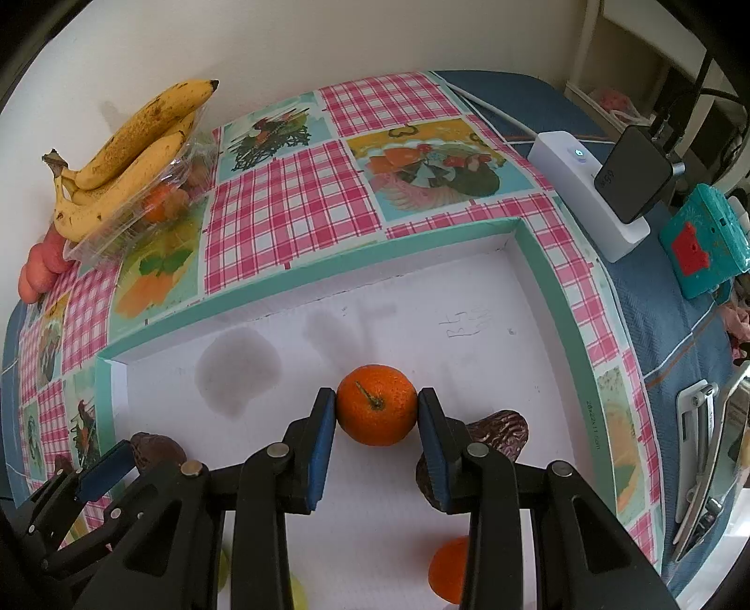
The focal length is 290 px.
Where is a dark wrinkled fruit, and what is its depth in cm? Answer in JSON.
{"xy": [504, 430], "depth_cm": 10.7}
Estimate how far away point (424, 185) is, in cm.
17.6
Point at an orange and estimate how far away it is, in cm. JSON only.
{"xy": [376, 399], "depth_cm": 11.1}
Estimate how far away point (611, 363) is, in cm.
13.4
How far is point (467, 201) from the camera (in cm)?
16.7
